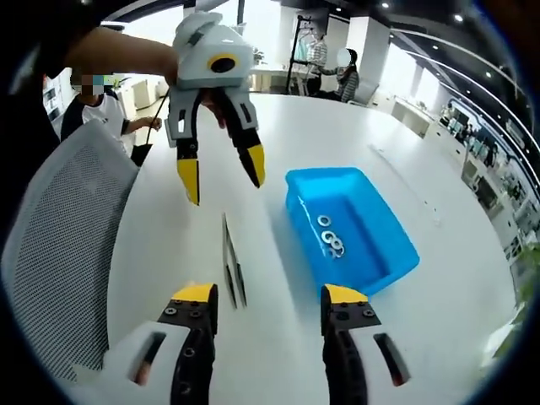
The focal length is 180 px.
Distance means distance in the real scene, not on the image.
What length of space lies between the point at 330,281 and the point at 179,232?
0.603 feet

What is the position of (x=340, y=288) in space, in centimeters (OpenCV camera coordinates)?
(4.2, 5.0, 9.5)

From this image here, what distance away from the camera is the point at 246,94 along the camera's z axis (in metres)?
0.181

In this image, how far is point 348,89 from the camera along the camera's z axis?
1621 millimetres

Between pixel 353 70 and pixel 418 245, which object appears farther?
pixel 353 70

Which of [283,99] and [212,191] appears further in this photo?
[283,99]

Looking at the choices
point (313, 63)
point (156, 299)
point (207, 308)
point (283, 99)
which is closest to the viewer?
point (207, 308)

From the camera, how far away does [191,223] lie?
0.713 feet

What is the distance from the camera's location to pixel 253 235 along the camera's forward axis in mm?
215

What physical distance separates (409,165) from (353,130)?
20.9 cm

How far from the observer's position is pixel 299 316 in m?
0.154

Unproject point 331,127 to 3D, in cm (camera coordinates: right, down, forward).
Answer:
(17.6, -23.1, 46.9)

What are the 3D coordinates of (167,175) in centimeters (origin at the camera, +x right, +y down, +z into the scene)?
(-18.4, -5.6, 27.5)

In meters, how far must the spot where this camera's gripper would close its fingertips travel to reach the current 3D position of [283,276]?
0.061

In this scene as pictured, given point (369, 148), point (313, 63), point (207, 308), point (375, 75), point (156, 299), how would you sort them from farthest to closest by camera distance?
point (375, 75) > point (313, 63) > point (369, 148) > point (156, 299) > point (207, 308)

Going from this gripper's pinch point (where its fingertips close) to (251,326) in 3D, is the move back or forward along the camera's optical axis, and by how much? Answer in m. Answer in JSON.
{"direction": "forward", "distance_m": 0.019}

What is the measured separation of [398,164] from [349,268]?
1.206ft

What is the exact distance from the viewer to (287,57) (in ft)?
8.847

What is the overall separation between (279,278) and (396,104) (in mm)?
3303

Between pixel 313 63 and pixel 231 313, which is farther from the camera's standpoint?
pixel 313 63

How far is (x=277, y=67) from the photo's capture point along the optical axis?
6.172 ft

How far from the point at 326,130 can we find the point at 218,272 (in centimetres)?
44.5

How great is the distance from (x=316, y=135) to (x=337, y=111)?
0.308 m

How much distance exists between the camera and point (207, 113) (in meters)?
0.477

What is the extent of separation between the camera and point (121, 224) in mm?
197

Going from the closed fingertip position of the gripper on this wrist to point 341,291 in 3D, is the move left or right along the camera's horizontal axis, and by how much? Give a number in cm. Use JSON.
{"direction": "right", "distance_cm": 3.7}

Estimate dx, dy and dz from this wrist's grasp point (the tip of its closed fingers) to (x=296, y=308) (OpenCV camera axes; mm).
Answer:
(22, 43, 35)
